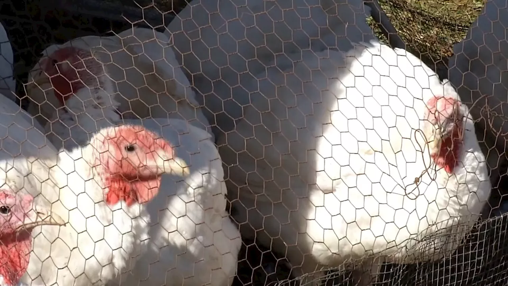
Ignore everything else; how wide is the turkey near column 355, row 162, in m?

Around 0.394 m across.

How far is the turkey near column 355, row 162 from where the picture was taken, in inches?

Roughly 56.8 in from the viewpoint.

